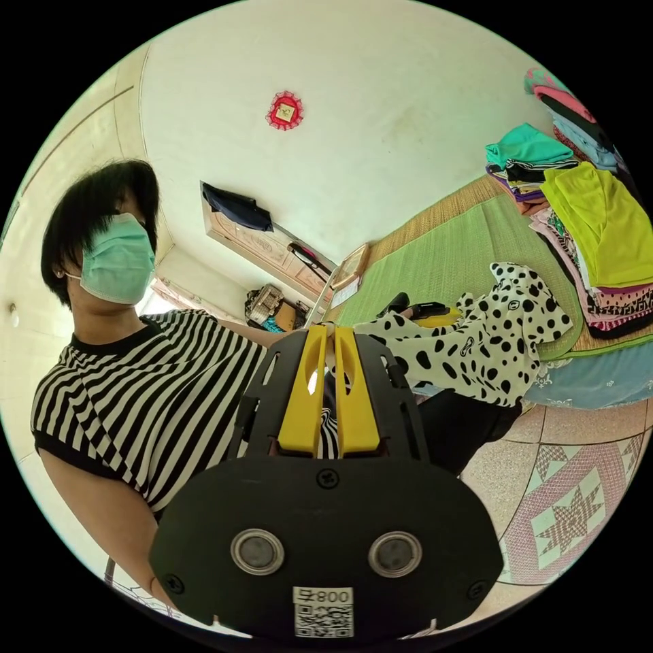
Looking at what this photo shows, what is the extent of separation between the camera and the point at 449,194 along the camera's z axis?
0.935 meters

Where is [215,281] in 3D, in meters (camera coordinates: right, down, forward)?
(-2.552, -1.116, 3.840)

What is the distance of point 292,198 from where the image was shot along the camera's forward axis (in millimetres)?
1526

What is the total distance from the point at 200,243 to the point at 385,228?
11.352 ft

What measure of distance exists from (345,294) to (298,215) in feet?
3.128

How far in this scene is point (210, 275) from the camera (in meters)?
3.799

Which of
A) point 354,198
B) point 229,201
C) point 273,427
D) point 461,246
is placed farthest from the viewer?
point 229,201

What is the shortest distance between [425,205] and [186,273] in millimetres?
4684

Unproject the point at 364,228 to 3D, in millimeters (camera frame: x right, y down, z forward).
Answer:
(334, -913, 1551)

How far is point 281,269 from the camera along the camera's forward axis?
2.971m

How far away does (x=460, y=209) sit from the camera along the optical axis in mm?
803

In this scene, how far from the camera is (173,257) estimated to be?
3.455 m

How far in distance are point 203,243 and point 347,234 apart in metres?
2.984

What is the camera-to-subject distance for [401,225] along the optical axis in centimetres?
136.2

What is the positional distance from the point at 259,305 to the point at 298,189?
2208mm

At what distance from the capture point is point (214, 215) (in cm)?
218.1

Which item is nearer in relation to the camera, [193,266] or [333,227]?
[333,227]

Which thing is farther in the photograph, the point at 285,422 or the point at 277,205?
the point at 277,205

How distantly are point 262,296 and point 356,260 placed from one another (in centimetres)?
216.2

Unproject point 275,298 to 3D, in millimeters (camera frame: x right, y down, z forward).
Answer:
(-948, -583, 3381)

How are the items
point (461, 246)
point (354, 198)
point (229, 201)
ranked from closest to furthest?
point (461, 246) < point (354, 198) < point (229, 201)

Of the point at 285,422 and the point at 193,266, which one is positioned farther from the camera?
the point at 193,266

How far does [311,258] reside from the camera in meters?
2.137
